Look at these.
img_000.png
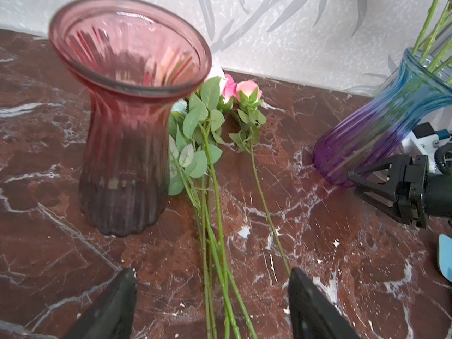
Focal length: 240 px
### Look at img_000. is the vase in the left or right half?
Left

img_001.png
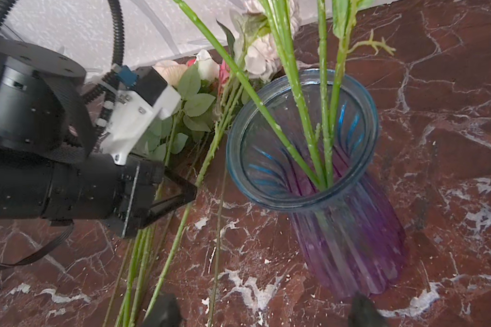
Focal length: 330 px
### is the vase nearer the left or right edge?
Right

